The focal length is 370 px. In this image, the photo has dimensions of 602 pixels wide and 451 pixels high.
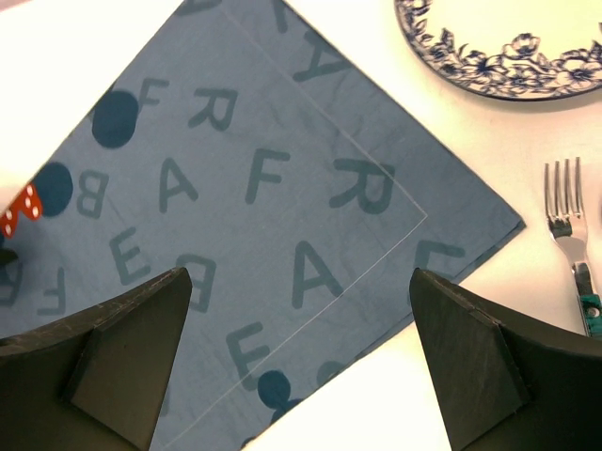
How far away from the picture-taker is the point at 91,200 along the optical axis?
0.434 metres

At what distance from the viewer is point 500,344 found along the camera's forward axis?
80 millimetres

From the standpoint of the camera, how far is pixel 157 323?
4.59 inches

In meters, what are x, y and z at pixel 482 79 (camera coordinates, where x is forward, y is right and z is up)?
(0.288, 0.145, 0.114)

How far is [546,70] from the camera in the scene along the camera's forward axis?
0.277 metres

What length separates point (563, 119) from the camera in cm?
28.0

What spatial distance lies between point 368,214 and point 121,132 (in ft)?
0.992

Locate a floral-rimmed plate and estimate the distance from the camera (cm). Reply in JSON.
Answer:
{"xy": [508, 48], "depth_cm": 29.0}

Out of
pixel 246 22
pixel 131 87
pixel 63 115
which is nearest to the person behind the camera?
pixel 246 22

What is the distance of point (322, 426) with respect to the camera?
0.321m

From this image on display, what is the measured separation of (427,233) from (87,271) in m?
0.374

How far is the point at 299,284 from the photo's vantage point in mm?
339

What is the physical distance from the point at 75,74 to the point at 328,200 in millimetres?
377

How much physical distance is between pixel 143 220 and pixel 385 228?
10.21 inches

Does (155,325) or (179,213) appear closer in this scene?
(155,325)

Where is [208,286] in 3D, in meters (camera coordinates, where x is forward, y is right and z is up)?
(0.370, -0.089, -0.062)

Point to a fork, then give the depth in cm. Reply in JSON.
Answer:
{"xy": [564, 211], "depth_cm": 27.3}

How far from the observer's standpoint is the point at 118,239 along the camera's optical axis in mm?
415

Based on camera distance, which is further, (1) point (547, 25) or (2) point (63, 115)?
(2) point (63, 115)
